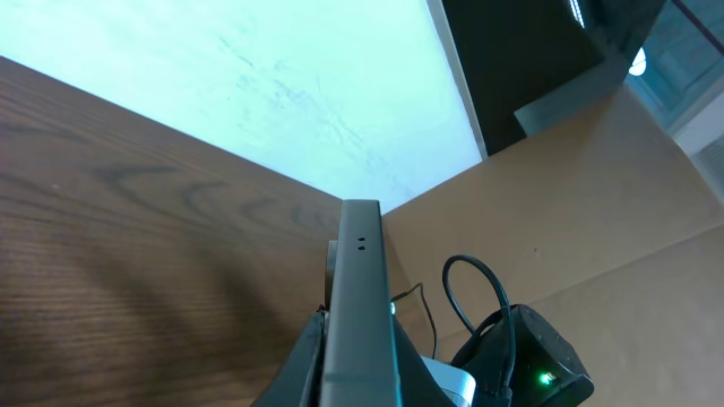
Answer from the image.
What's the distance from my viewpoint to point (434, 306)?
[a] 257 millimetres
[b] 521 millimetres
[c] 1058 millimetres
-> [c] 1058 millimetres
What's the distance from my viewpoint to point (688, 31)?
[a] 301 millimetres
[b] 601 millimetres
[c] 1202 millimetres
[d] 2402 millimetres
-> [d] 2402 millimetres
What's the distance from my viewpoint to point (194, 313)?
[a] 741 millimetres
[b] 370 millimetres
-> [b] 370 millimetres
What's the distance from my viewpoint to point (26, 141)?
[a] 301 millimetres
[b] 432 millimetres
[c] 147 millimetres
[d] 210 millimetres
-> [a] 301 millimetres
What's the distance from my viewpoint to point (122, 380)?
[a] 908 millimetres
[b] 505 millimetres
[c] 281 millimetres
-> [c] 281 millimetres
